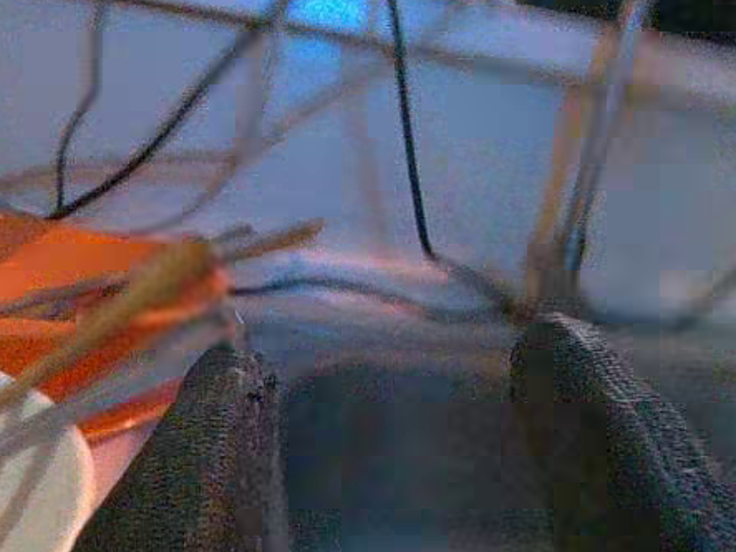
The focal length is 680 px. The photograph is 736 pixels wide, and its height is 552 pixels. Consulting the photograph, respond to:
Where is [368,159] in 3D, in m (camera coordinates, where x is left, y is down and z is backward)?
(0.000, -0.086, -0.513)

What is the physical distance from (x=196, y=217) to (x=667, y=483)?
1.545ft

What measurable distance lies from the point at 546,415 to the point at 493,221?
466 millimetres

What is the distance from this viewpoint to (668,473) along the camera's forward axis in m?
0.07

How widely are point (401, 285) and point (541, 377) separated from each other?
456mm

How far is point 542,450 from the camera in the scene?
3.57 inches

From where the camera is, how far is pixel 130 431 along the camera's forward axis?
30.6 cm

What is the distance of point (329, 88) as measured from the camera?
0.49 meters

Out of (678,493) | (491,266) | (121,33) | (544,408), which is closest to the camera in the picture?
(678,493)

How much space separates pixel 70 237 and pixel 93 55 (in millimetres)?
135

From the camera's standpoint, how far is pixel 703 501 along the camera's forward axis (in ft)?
0.20

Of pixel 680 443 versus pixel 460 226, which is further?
pixel 460 226

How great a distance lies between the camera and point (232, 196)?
0.51 metres

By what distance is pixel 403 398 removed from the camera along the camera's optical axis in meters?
0.48

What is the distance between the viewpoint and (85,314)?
334 mm

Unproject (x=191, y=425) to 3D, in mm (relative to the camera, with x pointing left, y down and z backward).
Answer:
(20, 17, -76)

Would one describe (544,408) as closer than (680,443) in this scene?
No

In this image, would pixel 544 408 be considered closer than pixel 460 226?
Yes

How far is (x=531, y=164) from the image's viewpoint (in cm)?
53.6

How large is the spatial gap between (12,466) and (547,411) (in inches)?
5.47

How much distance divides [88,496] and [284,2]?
393 mm

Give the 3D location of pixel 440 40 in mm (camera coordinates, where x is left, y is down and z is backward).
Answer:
(-50, -165, -489)

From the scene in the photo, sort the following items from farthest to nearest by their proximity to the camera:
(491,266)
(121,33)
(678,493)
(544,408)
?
(491,266)
(121,33)
(544,408)
(678,493)
